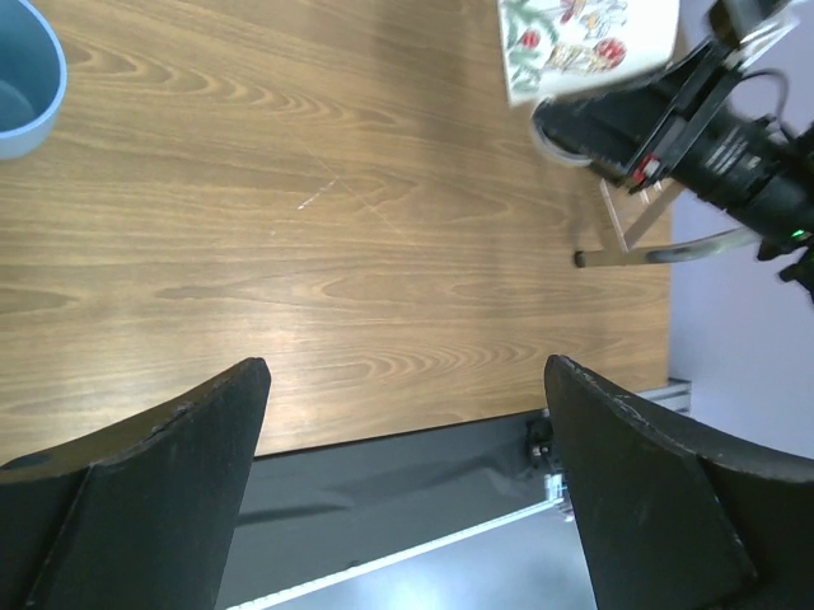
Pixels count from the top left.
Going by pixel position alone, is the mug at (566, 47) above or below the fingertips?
above

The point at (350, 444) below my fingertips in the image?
yes

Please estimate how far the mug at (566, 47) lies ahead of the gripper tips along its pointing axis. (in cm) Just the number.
25.1

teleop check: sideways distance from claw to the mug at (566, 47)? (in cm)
10.6 to the right

